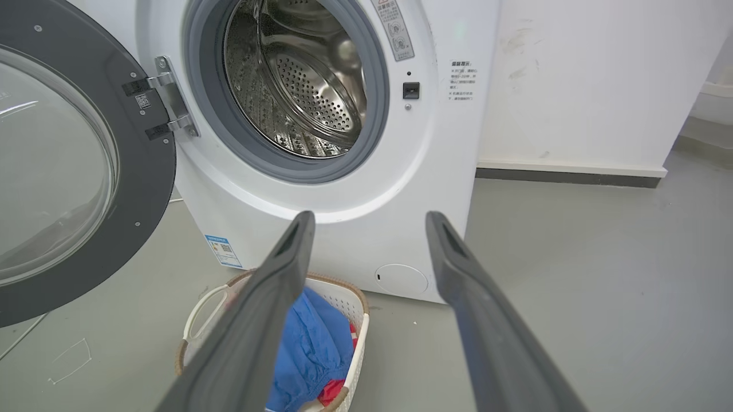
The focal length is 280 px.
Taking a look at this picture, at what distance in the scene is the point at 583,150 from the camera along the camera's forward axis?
3.003ft

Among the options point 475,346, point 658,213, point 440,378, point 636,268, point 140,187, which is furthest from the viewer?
point 658,213

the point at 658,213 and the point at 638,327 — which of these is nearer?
the point at 638,327

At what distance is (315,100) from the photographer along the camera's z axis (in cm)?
83.6

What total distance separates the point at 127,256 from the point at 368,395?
502 mm

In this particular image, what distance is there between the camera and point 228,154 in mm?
547

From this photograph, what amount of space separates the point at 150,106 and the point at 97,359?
23.50 inches

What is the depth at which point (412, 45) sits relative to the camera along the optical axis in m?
0.35

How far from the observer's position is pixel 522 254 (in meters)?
0.76

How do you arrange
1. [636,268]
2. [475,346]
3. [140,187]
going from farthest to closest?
[636,268]
[140,187]
[475,346]

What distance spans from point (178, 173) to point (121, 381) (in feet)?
1.50

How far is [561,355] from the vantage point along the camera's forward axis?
0.55 m

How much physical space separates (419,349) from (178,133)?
0.64 meters

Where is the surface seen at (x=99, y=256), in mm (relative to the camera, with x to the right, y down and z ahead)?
(-432, 89, 451)

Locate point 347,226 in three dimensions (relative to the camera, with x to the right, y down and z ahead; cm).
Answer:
(-3.1, 4.6, 55.0)

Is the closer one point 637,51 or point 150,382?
point 150,382

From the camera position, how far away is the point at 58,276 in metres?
0.42

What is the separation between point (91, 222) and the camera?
0.43 meters

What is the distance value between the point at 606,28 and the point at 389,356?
100.0 centimetres

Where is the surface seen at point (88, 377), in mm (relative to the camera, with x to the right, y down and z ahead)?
(-596, 381, 581)

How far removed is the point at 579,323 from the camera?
1.944ft

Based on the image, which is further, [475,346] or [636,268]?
[636,268]

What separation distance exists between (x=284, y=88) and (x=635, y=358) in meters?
1.05
